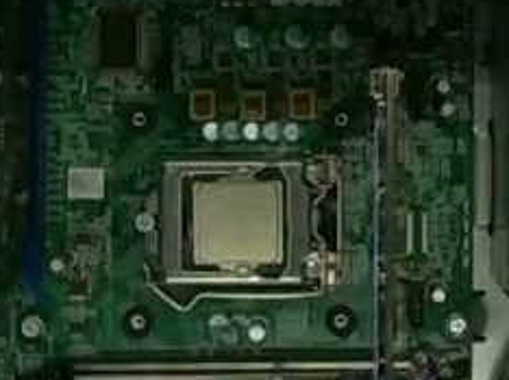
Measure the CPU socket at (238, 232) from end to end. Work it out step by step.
Actual size ≈ 5.6 cm
Edge pixels: (159, 232), (312, 232)
Apparent size = 312 - 159 = 153 px
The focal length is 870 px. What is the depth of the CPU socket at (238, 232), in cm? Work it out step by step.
Depth = focal length · actual size / apparent size = 870 · 5.6 / 153 = 31.8 cm
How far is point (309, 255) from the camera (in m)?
0.320
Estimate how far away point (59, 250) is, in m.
0.319
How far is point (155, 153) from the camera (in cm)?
32.1
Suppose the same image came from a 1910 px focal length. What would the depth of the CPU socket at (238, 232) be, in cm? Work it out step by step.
Depth = focal length · actual size / apparent size = 1910 · 5.6 / 153 = 69.9 cm
